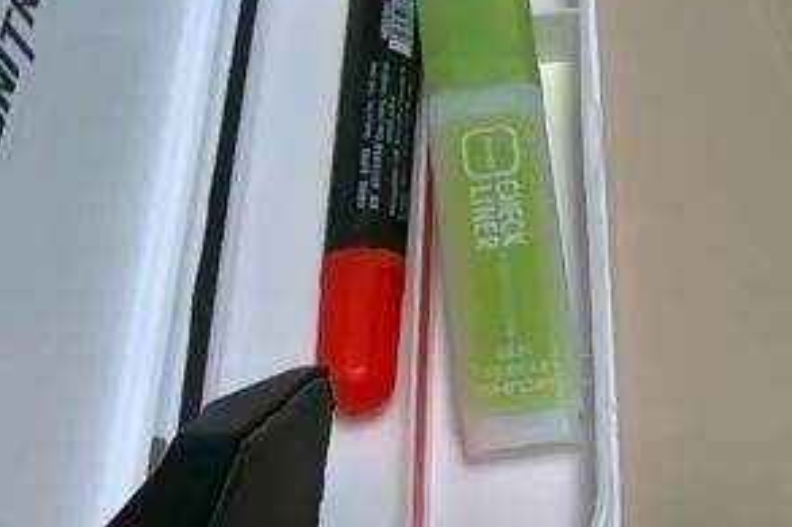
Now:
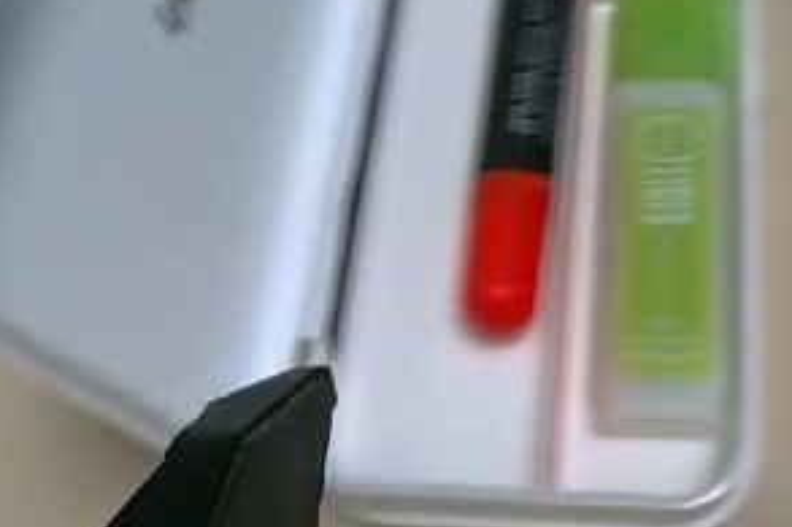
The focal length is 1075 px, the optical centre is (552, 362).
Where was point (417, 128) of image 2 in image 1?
[268, 211]
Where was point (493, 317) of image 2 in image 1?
[350, 398]
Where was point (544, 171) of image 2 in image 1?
[398, 249]
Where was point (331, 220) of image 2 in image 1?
[181, 314]
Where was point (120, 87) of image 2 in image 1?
out of view
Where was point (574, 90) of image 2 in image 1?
[423, 160]
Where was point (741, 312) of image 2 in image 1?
[600, 371]
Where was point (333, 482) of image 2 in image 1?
out of view
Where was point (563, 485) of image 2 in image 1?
out of view
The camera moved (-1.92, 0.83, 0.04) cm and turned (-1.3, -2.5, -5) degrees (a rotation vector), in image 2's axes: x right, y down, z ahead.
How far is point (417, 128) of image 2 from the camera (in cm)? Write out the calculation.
Same point in image 1: (268, 211)
Lens distortion: small
Without the rotation = (268, 211) rotated by (1.3, 2.5, 5) degrees = (332, 166)
Parallax in x = 332 - 417 = -85 px
Pixels from centre = 332 - 552 = -220 px
Depth = (focal length · move right - pixels from centre · move ahead) / parallax = (1075 · (-1.92) - (-220) · 0.04) / (-85) = (-2064 - (-8.8)) / (-85) = -2055.2 / (-85) = 24.2 cm
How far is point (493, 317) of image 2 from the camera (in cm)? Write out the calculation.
Same point in image 1: (350, 398)
Lens distortion: small
Without the rotation = (350, 398) rotated by (1.3, 2.5, 5) degrees = (397, 358)
Parallax in x = 397 - 493 = -96 px
Pixels from centre = 397 - 552 = -155 px
Depth = (focal length · move right - pixels from centre · move ahead) / parallax = (1075 · (-1.92) - (-155) · 0.04) / (-96) = (-2064 - (-6.2)) / (-96) = -2057.8 / (-96) = 21.4 cm
